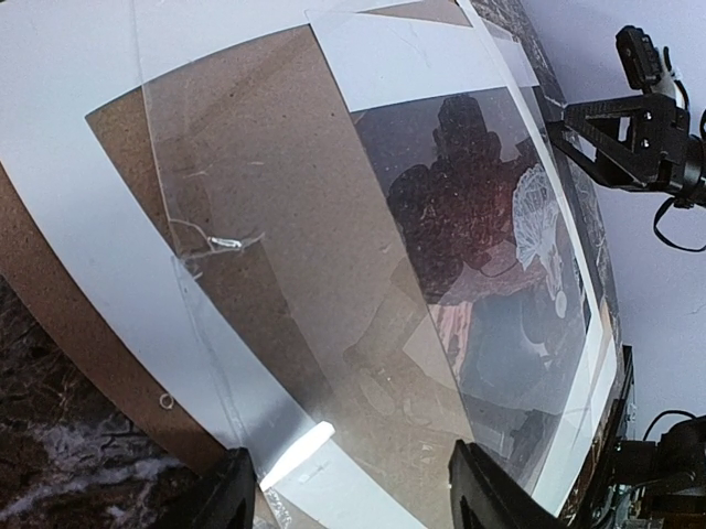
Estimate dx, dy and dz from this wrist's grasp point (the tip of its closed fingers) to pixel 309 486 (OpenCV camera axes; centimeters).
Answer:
(-1.4, 1.8, 1.6)

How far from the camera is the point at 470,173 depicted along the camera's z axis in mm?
188

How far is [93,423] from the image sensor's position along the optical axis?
0.08 m

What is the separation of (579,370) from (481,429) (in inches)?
6.98

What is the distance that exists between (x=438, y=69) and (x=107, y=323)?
7.67 inches

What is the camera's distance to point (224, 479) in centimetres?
7.1

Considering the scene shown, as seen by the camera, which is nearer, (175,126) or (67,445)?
(67,445)

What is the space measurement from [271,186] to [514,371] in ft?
0.56

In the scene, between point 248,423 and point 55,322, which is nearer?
point 55,322

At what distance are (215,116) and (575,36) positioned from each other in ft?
1.77

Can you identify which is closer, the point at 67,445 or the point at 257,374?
the point at 67,445

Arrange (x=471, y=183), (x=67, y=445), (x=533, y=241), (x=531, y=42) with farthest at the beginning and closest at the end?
(x=531, y=42)
(x=533, y=241)
(x=471, y=183)
(x=67, y=445)

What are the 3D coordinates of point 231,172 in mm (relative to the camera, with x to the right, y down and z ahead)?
(-33, -27, 105)

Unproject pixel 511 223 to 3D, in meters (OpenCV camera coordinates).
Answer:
(0.101, -0.026, 0.212)

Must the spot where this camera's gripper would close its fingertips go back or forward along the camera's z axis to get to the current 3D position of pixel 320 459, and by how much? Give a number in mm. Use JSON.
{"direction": "forward", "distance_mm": 21}

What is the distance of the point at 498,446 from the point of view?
18.4 cm

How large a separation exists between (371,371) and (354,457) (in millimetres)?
32

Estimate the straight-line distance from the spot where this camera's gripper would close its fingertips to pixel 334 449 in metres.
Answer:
0.03

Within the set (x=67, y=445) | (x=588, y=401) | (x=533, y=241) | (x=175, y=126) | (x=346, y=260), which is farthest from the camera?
(x=588, y=401)

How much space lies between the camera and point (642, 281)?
0.46m

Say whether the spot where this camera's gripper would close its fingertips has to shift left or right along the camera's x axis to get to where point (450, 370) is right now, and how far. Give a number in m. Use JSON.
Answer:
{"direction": "right", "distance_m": 0.045}

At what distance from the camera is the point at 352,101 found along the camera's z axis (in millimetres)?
139

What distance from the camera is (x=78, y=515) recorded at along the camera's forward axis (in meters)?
0.07

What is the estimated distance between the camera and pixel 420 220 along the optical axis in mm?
156

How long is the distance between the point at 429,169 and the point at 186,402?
13.6cm

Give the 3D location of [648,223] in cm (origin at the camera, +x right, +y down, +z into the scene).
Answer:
(43.9, -6.2, 42.1)

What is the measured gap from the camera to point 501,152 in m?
0.22
